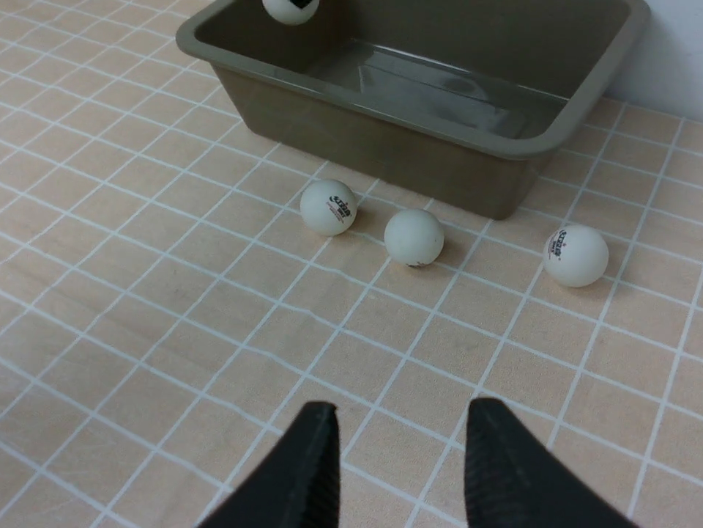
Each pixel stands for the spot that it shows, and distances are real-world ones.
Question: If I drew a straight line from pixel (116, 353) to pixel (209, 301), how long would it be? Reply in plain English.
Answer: roughly 0.065 m

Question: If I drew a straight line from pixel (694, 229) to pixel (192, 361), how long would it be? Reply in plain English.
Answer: roughly 0.353 m

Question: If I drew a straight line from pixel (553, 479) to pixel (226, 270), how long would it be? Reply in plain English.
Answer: roughly 0.399 m

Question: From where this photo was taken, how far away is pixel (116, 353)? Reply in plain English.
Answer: 0.424 m.

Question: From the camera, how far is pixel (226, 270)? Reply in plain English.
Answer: Roughly 0.466 m.

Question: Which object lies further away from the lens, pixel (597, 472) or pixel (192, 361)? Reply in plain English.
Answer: Pixel (192, 361) is deeper.

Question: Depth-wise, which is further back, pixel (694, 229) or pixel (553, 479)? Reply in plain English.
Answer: Pixel (694, 229) sits farther back.

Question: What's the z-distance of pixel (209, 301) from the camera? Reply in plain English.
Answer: Looks like 0.448 m.

